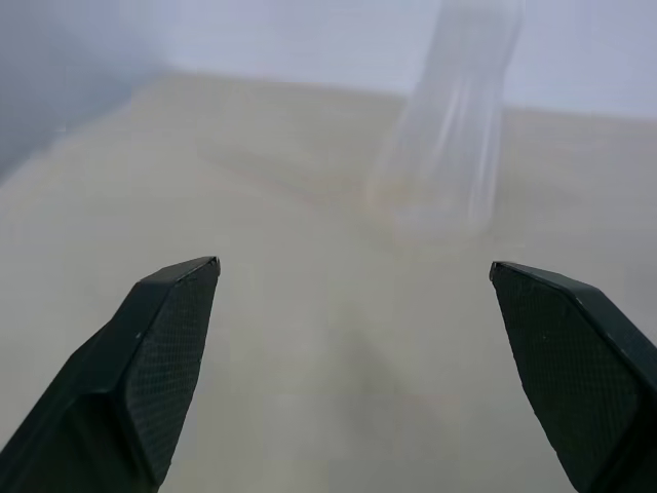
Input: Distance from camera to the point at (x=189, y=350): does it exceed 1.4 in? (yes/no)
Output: Yes.
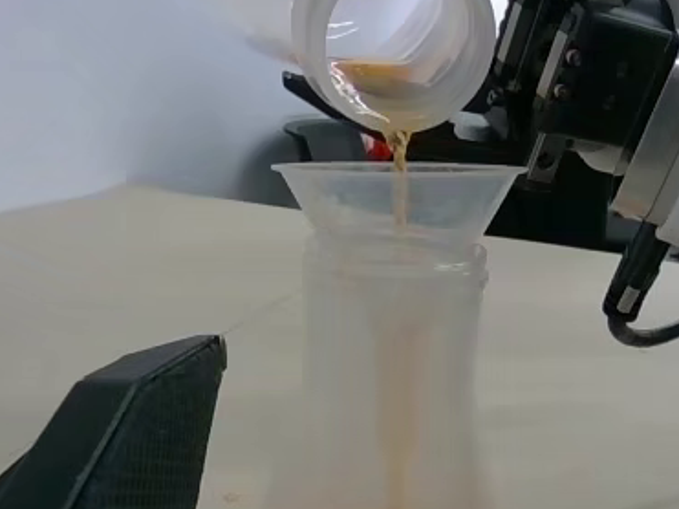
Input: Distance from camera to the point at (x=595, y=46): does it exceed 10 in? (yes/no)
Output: No.
